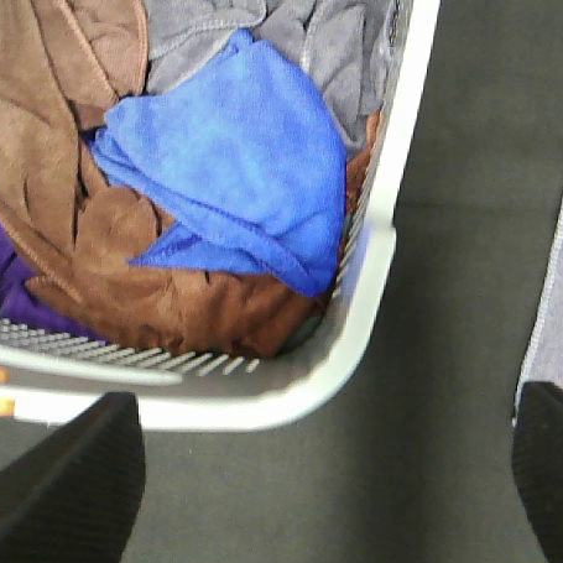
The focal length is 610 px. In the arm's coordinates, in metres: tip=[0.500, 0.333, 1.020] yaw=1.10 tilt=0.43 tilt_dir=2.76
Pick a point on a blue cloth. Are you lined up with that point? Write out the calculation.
Blue cloth: pixel (234, 161)
Spot straight below the gripper: (328, 377)
Offset right in the picture ≈ -0.057 m
Offset up in the picture ≈ 0.108 m
Picture right, in the arm's axes = (cos(yaw), sin(yaw)) = (cos(1.10), sin(1.10)) = (0.454, 0.891)
Picture up, in the arm's axes = (-sin(yaw), cos(yaw)) = (-0.891, 0.454)
Move = offset right × picture right + offset up × picture up = -0.057 × (0.454, 0.891) + 0.108 × (-0.891, 0.454) = (-0.122, -0.002) m
Goal = tip + move = (0.500, 0.333) + (-0.122, -0.002) = (0.378, 0.331) m
Length of the move = √((-0.122)² + (-0.002)²) = 0.122 m
Lined up (within 0.02 m)? 0.122 ≥ 0.02, so no
